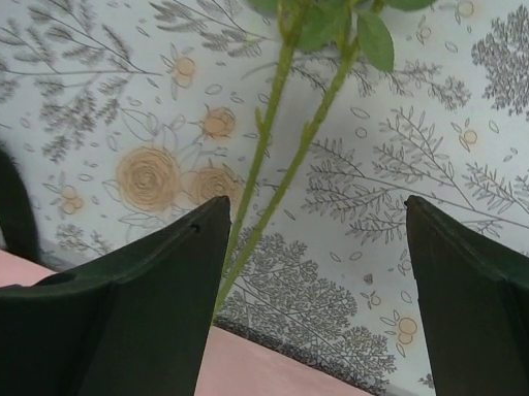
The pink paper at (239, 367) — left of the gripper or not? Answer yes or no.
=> Yes
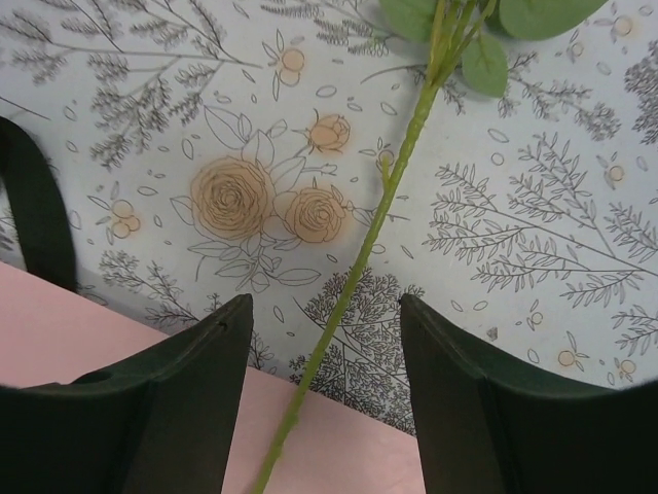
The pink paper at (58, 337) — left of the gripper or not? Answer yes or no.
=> Yes
